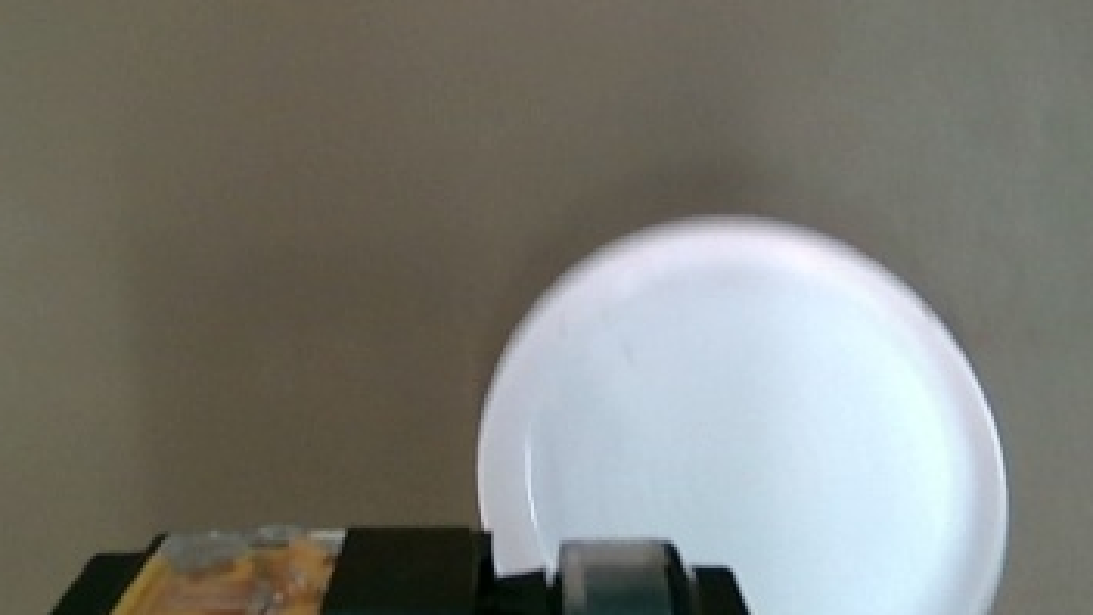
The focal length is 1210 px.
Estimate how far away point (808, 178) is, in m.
0.444
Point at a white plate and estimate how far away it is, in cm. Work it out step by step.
Pixel: (731, 389)
Opposite edges: (509, 339), (1005, 545)
Apparent size = √((1005 - 509)² + (545 - 339)²) = 537 px
True size ≈ 18.7 cm
Distance = focal length × true size / apparent size = 1210 × 18.7 / 537 = 42.1 cm
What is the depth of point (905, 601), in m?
0.418
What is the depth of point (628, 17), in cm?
46.7
